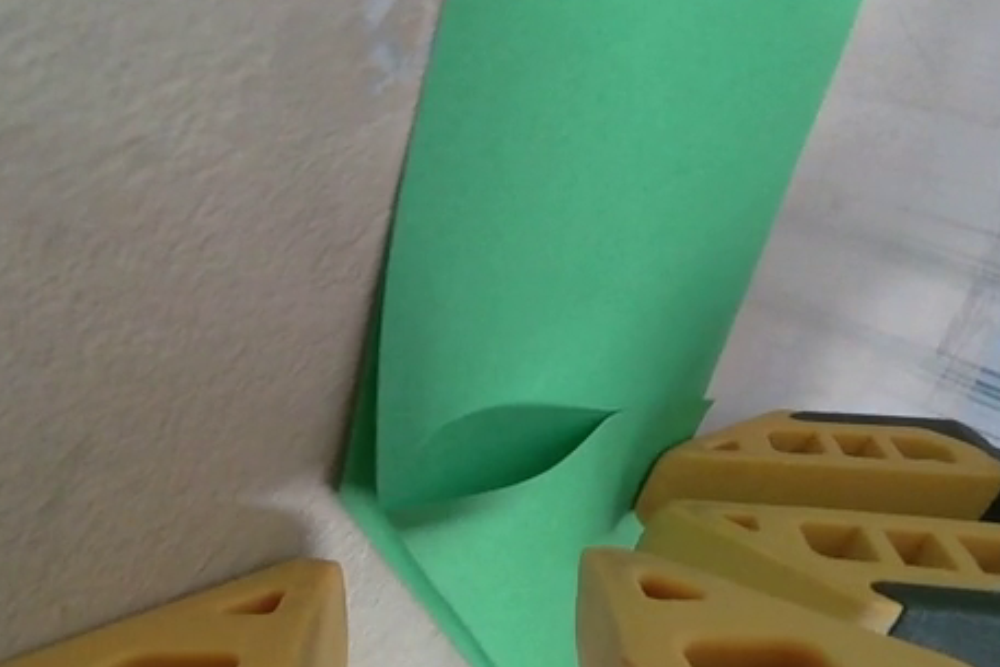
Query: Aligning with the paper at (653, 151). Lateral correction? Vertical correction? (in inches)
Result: right: 1.1 and up: 1.4
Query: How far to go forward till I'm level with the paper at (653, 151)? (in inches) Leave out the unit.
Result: 1.7
